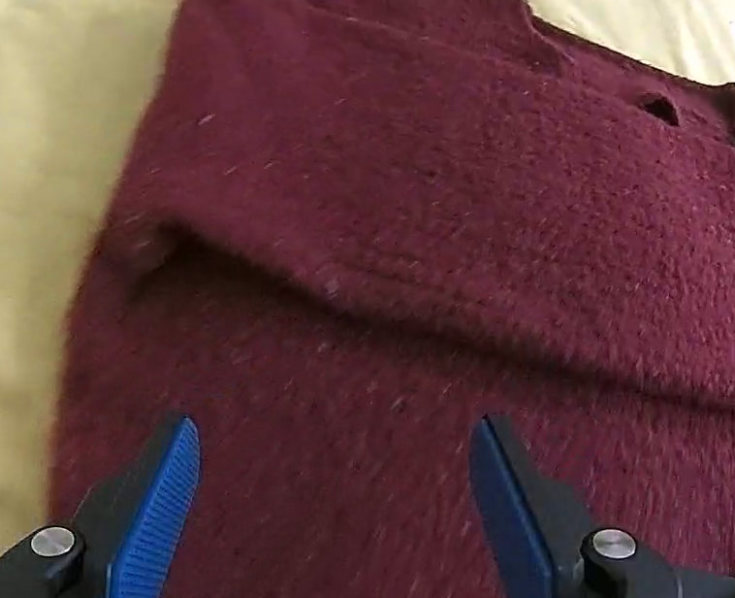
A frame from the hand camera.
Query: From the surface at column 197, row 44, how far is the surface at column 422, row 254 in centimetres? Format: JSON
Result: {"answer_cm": 12.7}
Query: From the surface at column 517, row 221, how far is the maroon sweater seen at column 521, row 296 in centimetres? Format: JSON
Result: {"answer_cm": 3.3}
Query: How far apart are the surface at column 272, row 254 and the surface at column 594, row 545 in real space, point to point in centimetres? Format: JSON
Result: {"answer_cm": 13.7}
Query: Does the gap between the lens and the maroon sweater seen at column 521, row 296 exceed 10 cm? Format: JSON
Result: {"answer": true}
